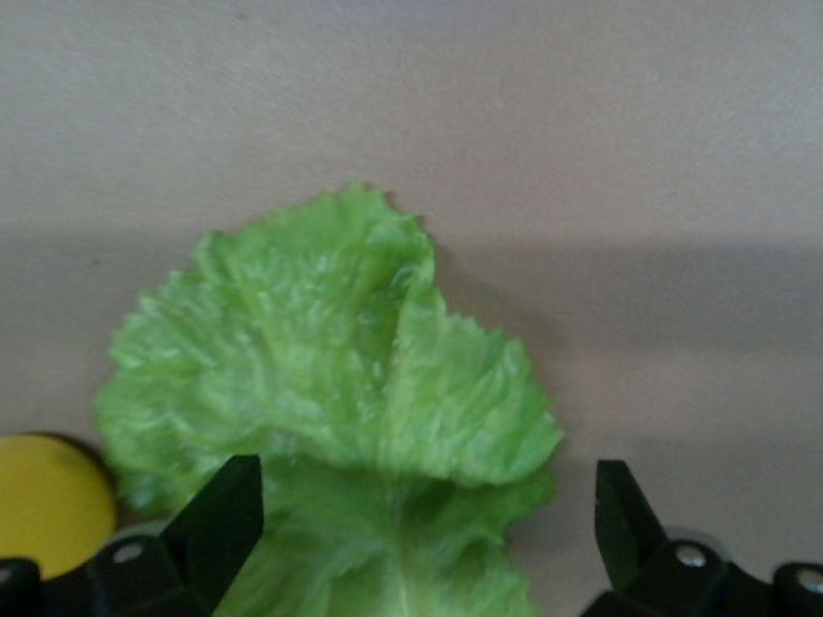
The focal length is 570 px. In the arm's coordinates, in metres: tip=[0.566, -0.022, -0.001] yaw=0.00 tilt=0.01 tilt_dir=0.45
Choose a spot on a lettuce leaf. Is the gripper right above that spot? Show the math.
Lettuce leaf: at (308, 350)
Going straight down, the gripper lands at: (433, 473)
Offset right in the picture ≈ -0.031 m
Offset up in the picture ≈ 0.040 m
Picture right, in the arm's axes = (cos(yaw), sin(yaw)) = (cos(0.00), sin(0.00)) = (1.000, 0.000)
Picture up, in the arm's axes = (-sin(yaw), cos(yaw)) = (0.000, 1.000)
Move = offset right × picture right + offset up × picture up = -0.031 × (1.000, 0.000) + 0.040 × (0.000, 1.000) = (-0.031, 0.040) m
Target = tip + move = (0.566, -0.022) + (-0.031, 0.040) = (0.535, 0.018) m
Distance to move = √((-0.031)² + 0.040²) = 0.051 m
Lined up (within 0.02 m)? 0.051 ≥ 0.02, so no
